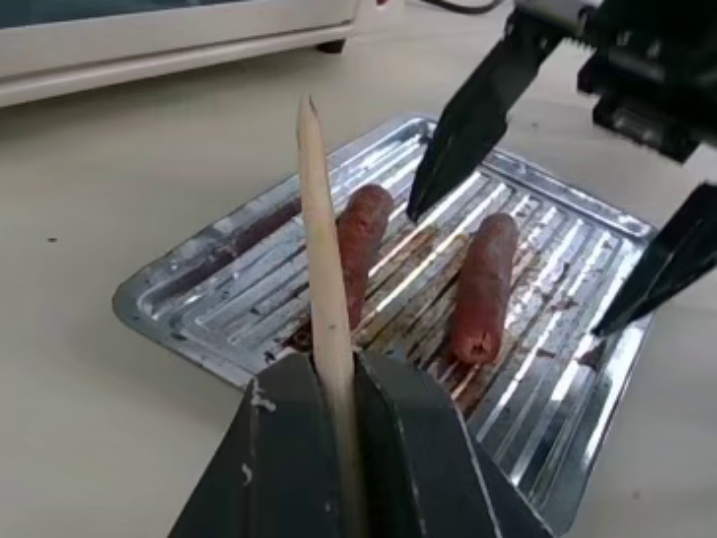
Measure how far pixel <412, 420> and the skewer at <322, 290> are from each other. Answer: Roughly 4 cm
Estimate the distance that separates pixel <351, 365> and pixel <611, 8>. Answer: Roughly 21 cm
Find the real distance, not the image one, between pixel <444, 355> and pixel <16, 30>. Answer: Roughly 20 cm
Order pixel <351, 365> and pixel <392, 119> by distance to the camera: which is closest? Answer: Pixel <351, 365>
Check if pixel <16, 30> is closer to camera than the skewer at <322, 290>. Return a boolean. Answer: False
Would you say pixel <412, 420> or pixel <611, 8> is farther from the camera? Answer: Pixel <611, 8>
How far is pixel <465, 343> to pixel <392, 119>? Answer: Roughly 19 cm
